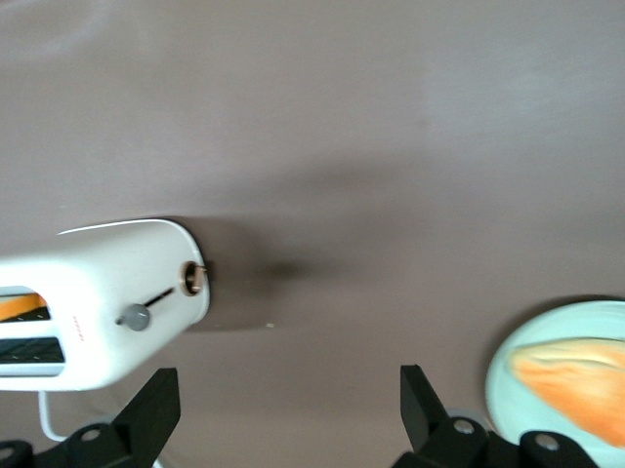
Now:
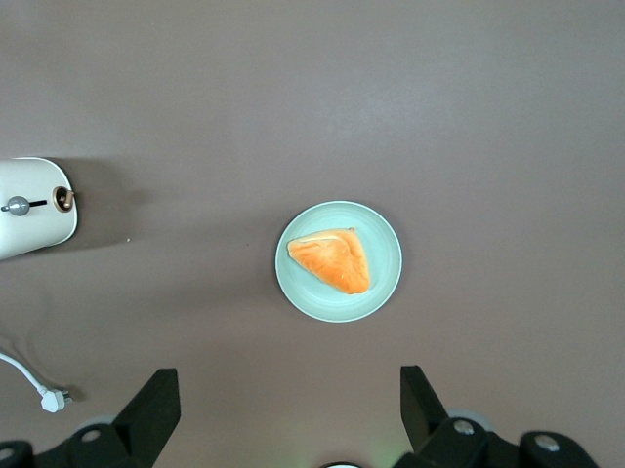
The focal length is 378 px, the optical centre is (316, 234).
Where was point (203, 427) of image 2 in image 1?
out of view
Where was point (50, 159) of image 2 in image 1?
[175, 220]
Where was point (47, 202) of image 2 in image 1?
[172, 289]
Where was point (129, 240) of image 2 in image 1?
[271, 325]
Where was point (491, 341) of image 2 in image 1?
out of view
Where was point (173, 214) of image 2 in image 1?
[332, 297]
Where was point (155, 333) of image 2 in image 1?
[302, 443]
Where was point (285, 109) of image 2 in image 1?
[524, 142]
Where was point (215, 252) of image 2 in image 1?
[390, 352]
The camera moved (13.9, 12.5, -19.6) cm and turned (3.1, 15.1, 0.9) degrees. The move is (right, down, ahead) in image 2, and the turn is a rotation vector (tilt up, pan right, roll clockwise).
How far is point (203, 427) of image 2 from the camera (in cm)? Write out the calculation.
Same point in image 1: out of view, so can't triangulate
Depth ≈ 67.8 cm
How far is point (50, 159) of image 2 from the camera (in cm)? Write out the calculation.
Same point in image 1: (175, 220)
Lens distortion: small
Without the rotation = (175, 220) rotated by (-3.1, -15.1, -0.9) degrees = (46, 243)
Parallax in y = 243 − 159 = 84 px
Pixels from centre = 243 − 234 = 9 px
Depth = (focal length × move down − pixels from centre × move ahead) ÷ parallax = (378 × 12.5 − 9 × (-19.6)) ÷ 84 = (4725 − (-176.4)) ÷ 84 = 4901.4 ÷ 84 = 58.3 cm
